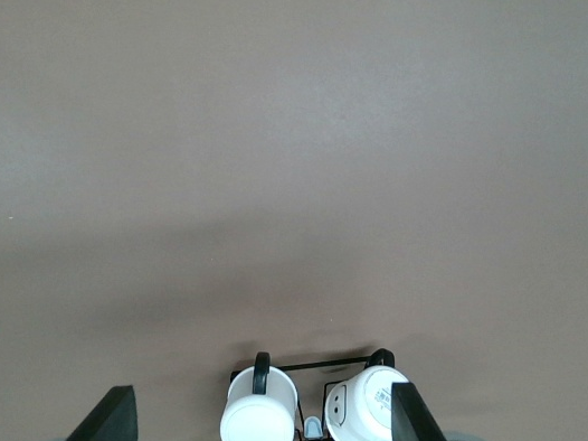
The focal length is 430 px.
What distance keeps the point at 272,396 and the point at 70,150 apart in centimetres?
42.0

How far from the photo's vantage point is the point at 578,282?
24.49 inches

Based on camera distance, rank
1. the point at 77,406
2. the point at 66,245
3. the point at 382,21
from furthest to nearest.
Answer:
1. the point at 77,406
2. the point at 66,245
3. the point at 382,21

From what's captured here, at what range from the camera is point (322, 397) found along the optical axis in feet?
2.12

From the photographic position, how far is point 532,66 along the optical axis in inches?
22.59

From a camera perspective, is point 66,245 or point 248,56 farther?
point 66,245

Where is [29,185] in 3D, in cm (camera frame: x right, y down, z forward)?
(-36.5, -4.9, 59.4)

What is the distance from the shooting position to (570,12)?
56.3cm

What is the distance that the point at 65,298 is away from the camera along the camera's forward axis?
2.034ft

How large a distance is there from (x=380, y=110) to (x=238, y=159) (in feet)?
0.66

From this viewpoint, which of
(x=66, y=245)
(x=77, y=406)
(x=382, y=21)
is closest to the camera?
(x=382, y=21)

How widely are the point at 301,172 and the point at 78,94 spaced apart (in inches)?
12.34

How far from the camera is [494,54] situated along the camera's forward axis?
571 mm

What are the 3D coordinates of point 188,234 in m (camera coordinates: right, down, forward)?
(-0.148, 0.020, 0.607)

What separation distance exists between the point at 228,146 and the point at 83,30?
236mm

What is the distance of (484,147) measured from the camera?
0.59 meters

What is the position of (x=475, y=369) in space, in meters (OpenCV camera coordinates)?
(0.274, 0.225, 0.643)

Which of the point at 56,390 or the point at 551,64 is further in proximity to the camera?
the point at 56,390

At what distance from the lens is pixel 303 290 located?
62.1cm

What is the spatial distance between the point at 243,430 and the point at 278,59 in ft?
1.52

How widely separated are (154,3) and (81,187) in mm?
261

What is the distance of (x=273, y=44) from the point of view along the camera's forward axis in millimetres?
567
